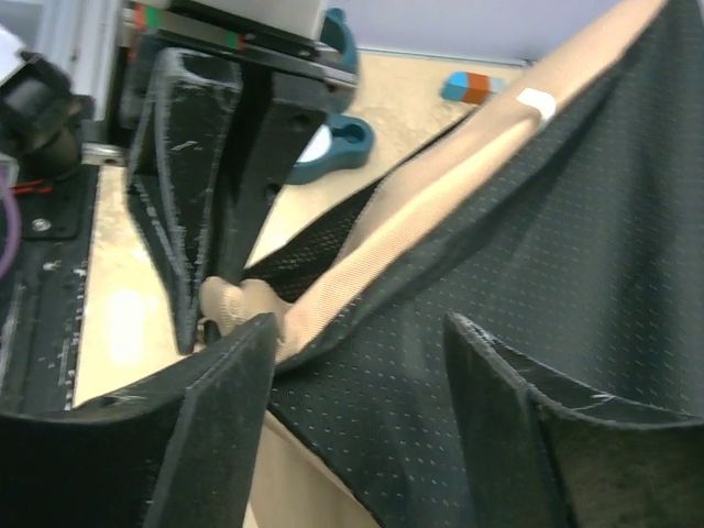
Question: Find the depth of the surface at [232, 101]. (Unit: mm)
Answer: 134

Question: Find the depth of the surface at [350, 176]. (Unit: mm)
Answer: 594

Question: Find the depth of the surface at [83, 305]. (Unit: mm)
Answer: 460

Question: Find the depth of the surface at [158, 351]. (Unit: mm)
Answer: 461

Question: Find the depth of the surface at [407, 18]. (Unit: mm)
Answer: 701

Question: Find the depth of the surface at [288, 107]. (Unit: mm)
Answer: 142

